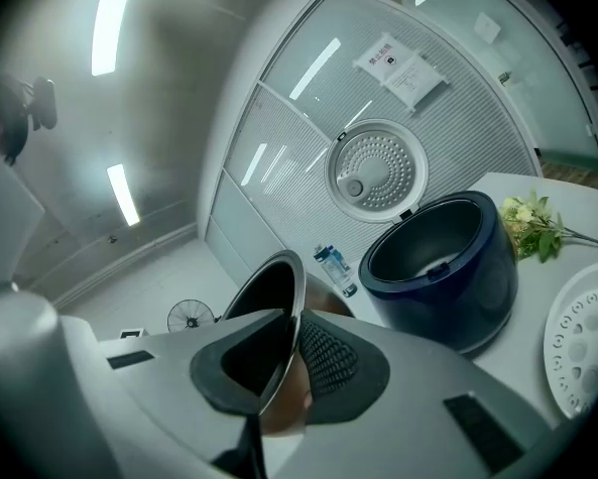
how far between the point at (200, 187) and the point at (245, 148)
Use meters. That's roughly 1.384 meters.
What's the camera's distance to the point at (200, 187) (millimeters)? The point at (200, 187) sits about 2225 millimeters away.
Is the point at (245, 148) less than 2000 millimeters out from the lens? yes
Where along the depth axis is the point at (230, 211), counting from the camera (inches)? Roughly 81.3 inches from the viewpoint.
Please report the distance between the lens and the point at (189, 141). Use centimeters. The camera is 177.7 centimeters from the point at (189, 141).
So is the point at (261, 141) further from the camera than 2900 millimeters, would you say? no
